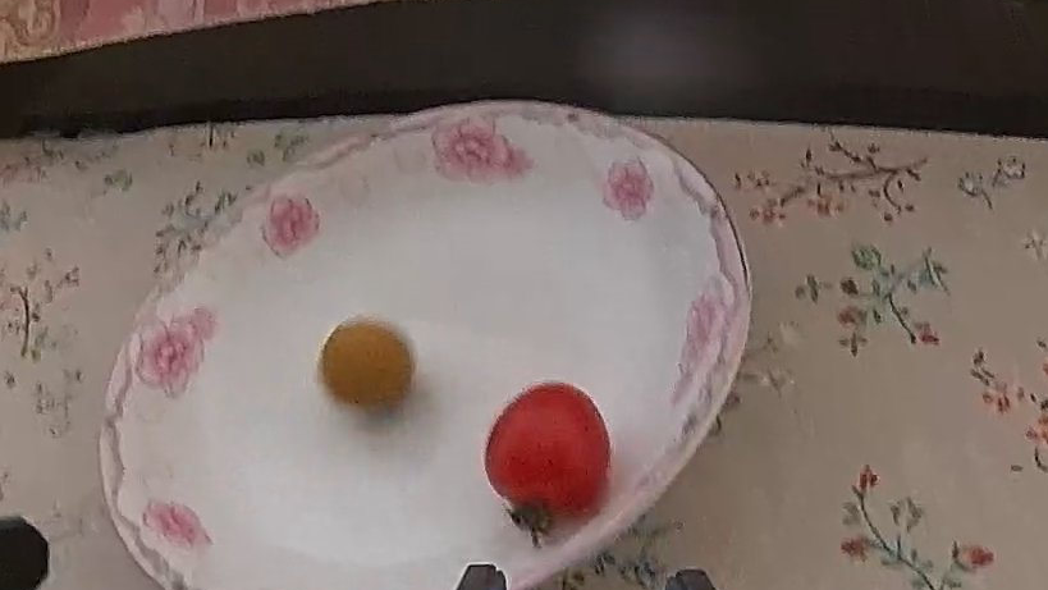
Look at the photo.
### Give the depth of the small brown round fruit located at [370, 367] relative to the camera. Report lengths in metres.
0.255 metres

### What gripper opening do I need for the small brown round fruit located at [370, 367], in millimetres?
26 millimetres

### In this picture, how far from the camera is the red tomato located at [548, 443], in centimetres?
21.3 centimetres

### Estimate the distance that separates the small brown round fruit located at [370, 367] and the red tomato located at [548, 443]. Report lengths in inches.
2.7 inches

